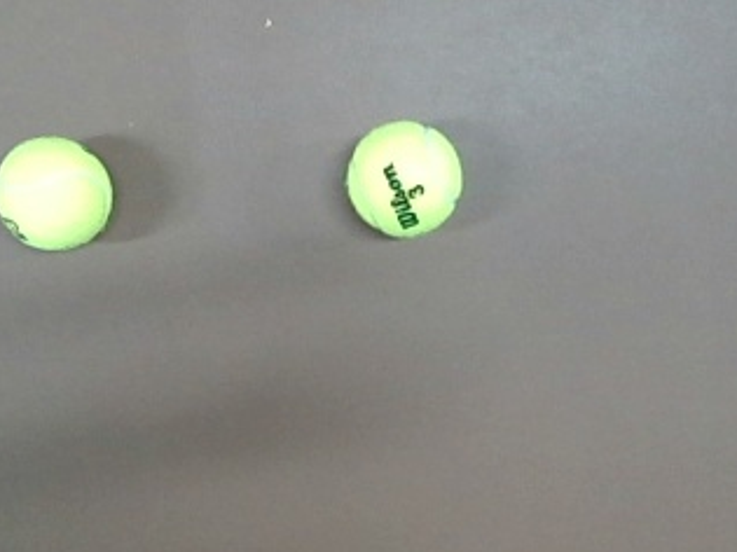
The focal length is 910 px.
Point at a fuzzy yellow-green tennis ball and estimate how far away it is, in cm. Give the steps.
Location: (52, 188)
Opposite edges: (52, 136), (52, 249)
Apparent size = 249 - 136 = 113 px
Actual size ≈ 6.6 cm
Depth = focal length × actual size / apparent size = 910 × 6.6 / 113 = 53.2 cm
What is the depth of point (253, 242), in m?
0.582
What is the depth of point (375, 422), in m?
0.598
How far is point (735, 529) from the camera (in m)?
0.610
